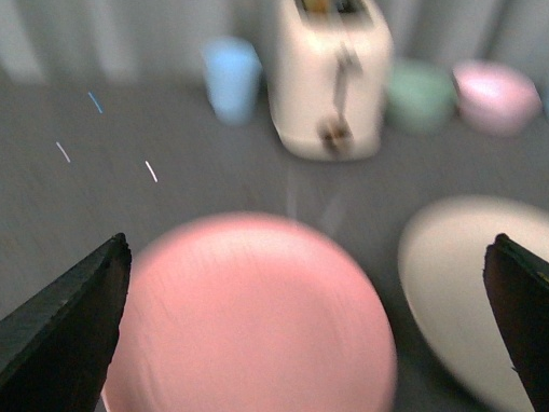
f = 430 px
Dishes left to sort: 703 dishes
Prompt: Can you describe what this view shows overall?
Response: A blurry close view shows two round, plate-like items in front, with a cream-coloured object and several small cup- or bowl-like items behind them. Two dark gripper fingers reach in from the left and right edges.

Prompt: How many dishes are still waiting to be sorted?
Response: There are 703 dishes left to sort.

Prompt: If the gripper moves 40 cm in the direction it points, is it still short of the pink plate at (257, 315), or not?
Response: no

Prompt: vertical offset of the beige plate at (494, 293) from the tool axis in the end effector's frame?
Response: 0.4 cm down

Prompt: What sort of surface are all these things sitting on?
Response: A dark grey surface

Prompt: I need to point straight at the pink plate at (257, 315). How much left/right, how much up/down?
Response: 1.7 cm to the left, 23.7 cm down

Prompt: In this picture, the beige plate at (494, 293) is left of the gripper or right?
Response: right

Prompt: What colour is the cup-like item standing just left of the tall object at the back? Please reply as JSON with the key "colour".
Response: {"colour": "blue"}

